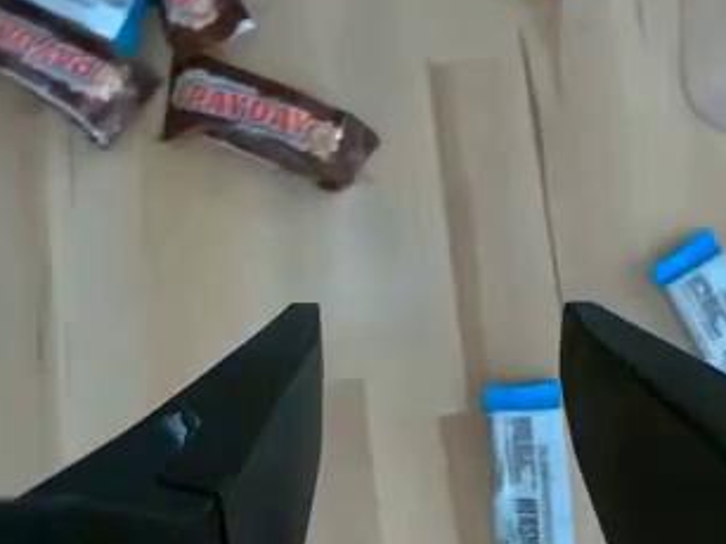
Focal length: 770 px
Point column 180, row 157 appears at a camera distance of 13.7 inches.
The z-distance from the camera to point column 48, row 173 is 13.9 inches.
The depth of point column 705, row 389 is 3.0 inches.
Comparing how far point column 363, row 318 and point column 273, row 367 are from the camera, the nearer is point column 273, row 367.
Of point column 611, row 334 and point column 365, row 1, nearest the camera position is point column 611, row 334.
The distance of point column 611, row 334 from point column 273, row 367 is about 1.6 inches.
